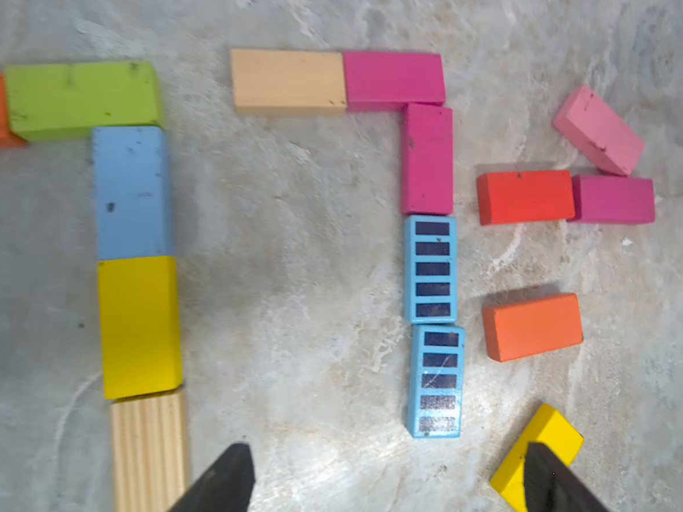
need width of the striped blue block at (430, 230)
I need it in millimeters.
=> roughly 31 mm
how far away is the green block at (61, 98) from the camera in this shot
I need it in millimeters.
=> roughly 182 mm
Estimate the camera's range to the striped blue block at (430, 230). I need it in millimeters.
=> roughly 226 mm
